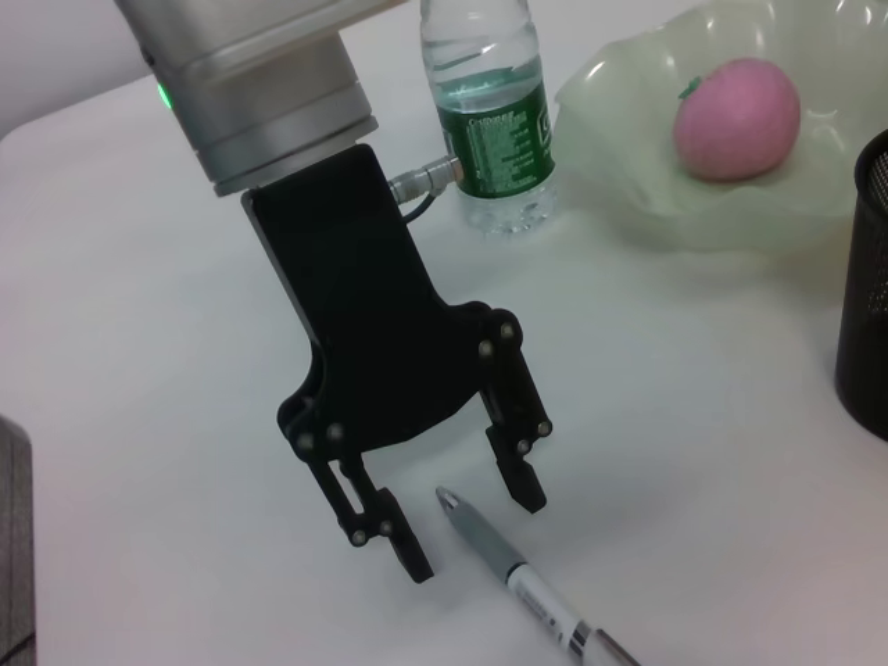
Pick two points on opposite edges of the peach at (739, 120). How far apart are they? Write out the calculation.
Real span ≈ 6.3 cm
Edges: (675, 120), (799, 120)
Span in the image = 799 − 675 = 124 px
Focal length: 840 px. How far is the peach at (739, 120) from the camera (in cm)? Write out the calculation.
Distance = focal length × real span ÷ span in the image = 840 × 6.3 ÷ 124 = 42.7 cm
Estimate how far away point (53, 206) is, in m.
0.64
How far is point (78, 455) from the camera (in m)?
0.43
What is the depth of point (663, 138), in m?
0.50
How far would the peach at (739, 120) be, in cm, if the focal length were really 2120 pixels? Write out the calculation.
Distance = focal length × real span ÷ span in the image = 2120 × 6.3 ÷ 124 = 107.7 cm
